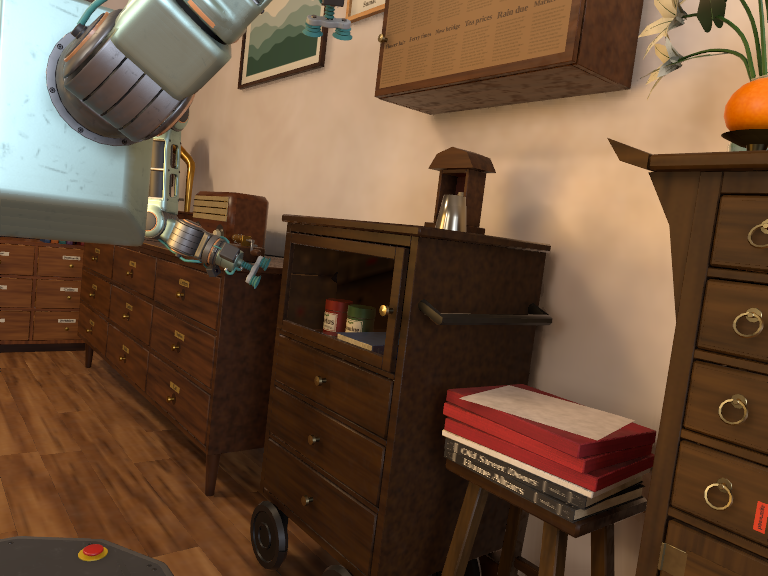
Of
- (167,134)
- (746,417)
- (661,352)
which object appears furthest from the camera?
(167,134)

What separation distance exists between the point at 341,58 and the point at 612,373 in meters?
1.50

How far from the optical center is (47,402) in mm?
2546

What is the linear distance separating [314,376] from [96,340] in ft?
6.22

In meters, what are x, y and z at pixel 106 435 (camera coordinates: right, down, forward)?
(-1.057, 0.562, 2.259)

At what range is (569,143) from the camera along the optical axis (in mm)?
1398

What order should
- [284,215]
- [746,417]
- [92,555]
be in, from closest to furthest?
[746,417] < [92,555] < [284,215]

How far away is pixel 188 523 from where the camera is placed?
1.69 m

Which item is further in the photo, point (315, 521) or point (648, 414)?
point (315, 521)

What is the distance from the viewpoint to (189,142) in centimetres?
332.0

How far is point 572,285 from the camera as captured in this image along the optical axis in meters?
1.38

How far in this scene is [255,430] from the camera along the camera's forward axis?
6.129 ft

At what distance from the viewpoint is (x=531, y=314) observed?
1.37 metres

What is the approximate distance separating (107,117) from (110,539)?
1.34m

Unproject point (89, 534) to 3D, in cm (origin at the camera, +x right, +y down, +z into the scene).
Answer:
(-78.0, 65.3, 157.1)

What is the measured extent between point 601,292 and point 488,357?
292mm

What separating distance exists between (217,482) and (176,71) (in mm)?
1674

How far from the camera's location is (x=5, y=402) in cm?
248.5

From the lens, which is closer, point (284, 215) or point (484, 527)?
point (484, 527)

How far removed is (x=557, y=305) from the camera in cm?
140.7

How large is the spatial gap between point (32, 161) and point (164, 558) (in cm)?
120.4

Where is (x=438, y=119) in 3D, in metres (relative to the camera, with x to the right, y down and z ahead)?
(0.161, -0.497, 1.751)

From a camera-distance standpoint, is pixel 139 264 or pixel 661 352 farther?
pixel 139 264
